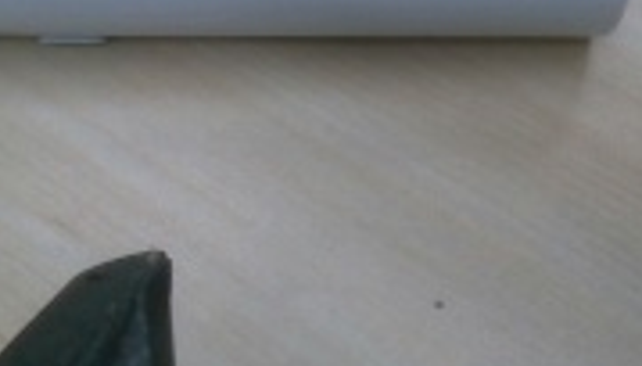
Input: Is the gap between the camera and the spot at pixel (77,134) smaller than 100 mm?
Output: No.
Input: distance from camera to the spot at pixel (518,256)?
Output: ~139 mm.
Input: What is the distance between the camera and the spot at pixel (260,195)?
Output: ~145 mm.
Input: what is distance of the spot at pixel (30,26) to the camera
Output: ~156 mm.
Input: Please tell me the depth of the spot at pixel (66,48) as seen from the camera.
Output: ~161 mm.
